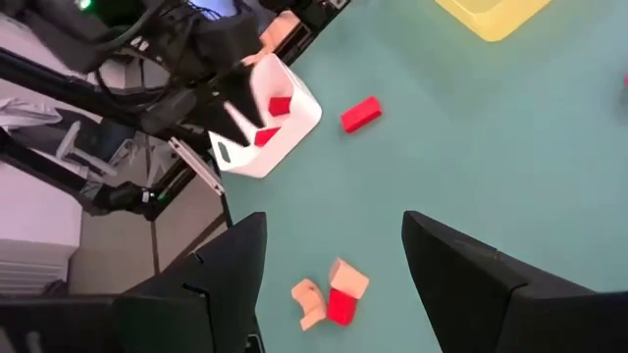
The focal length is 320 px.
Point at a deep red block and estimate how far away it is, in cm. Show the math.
Location: (365, 112)
Endpoints: (342, 126), (378, 103)
Span in the image = √((378 − 342)² + (126 − 103)²) = 43 px
Physical span ≈ 6.4 cm
Depth = focal length × physical span / span in the image = 320 × 6.4 / 43 = 47.6 cm
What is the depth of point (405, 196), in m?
0.411
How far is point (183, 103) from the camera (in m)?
0.294
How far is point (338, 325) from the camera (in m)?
0.420
